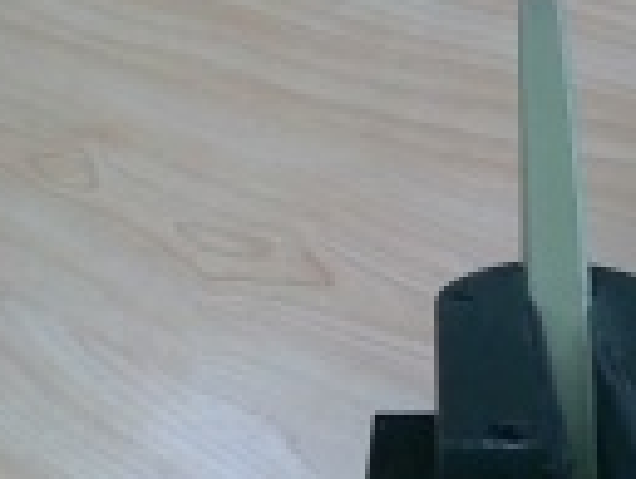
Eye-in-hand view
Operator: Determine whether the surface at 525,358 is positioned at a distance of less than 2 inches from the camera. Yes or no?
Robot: no
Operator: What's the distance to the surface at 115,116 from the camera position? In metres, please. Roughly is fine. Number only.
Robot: 0.40
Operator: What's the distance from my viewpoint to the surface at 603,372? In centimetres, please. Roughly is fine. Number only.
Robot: 9
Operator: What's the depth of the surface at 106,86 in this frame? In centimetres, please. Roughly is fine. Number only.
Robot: 41
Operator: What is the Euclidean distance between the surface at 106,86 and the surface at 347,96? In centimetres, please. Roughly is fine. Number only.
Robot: 9
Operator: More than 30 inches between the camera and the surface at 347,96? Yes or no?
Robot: no
